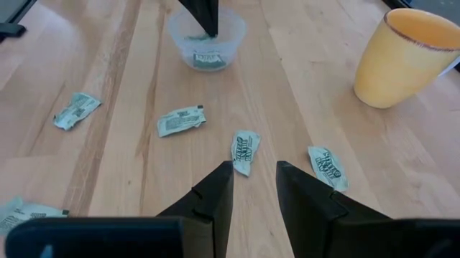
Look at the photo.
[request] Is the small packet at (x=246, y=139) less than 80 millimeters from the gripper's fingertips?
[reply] no
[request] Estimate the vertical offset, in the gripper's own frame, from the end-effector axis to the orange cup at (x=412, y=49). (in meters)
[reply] 0.051 meters up
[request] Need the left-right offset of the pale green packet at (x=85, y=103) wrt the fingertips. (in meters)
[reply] 0.190 meters to the left
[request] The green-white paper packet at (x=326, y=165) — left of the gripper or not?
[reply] no
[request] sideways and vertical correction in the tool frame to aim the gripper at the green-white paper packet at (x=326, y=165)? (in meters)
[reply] 0.093 meters to the right, 0.069 meters down
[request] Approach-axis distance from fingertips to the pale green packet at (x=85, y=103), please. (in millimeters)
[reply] approximately 177 millimeters
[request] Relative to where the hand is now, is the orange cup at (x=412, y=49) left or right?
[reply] right
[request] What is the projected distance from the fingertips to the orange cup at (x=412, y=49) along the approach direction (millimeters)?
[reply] approximately 157 millimeters
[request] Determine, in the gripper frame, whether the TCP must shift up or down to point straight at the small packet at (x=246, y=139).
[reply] down
